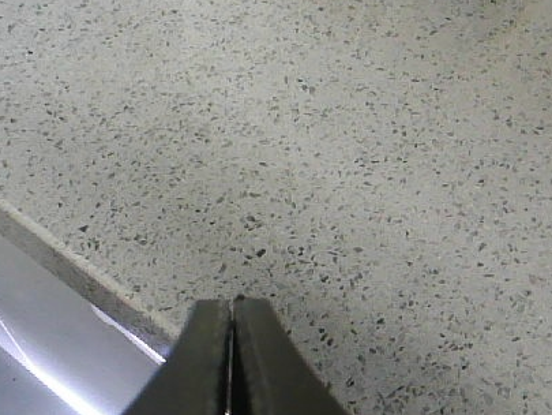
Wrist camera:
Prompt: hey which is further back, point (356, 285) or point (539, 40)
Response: Point (539, 40), I'd say.

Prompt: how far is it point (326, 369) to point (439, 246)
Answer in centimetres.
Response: I get 6.4 centimeters.

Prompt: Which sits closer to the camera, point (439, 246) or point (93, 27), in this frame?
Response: point (439, 246)

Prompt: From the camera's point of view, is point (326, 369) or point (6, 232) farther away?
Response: Point (6, 232), I'd say.

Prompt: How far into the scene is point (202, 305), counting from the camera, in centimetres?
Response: Point (202, 305) sits about 11.1 centimeters away.

